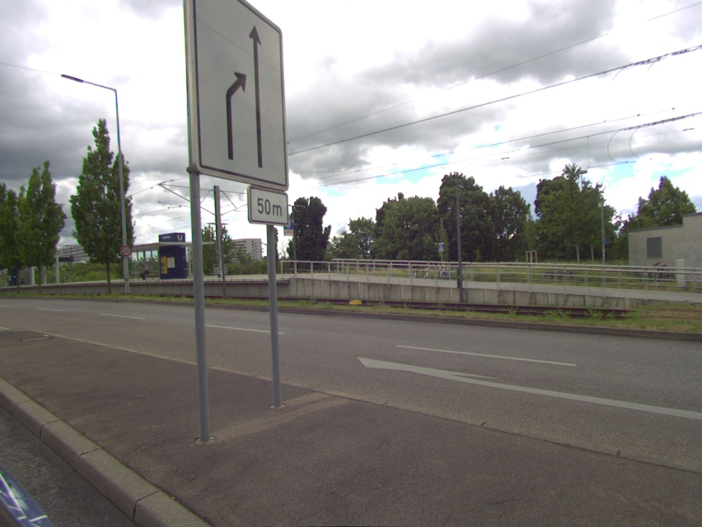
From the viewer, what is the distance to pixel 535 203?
4199cm

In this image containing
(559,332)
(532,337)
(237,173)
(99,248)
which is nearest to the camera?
(237,173)

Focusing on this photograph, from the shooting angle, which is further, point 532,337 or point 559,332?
point 559,332

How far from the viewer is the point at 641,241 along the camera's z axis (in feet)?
97.4

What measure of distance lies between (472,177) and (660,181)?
56.5 feet

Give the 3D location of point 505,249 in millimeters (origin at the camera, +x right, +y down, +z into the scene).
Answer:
(16730, -1458, 47361)

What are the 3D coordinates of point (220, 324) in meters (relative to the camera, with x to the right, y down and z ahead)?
(-3.62, 1.64, 12.14)

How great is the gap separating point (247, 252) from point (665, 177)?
43.8 meters

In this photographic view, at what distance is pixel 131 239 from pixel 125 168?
422 centimetres

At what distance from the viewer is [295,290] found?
23.9 metres

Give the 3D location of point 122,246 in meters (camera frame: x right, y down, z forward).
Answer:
(-13.54, -0.97, 25.87)

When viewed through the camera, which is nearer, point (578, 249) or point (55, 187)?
point (55, 187)

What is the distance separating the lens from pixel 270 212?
4149mm

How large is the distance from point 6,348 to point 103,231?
1944 cm

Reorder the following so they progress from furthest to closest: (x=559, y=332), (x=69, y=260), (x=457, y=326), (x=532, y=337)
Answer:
(x=69, y=260) > (x=457, y=326) > (x=559, y=332) > (x=532, y=337)

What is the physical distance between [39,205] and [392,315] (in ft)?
104

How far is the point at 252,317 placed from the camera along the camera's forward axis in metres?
13.5

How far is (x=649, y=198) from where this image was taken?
42132 mm

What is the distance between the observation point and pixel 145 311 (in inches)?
653

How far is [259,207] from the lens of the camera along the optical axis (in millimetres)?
4025

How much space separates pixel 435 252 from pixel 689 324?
33.5 m

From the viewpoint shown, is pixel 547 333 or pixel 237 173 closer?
pixel 237 173

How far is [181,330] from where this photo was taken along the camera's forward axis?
1114 centimetres
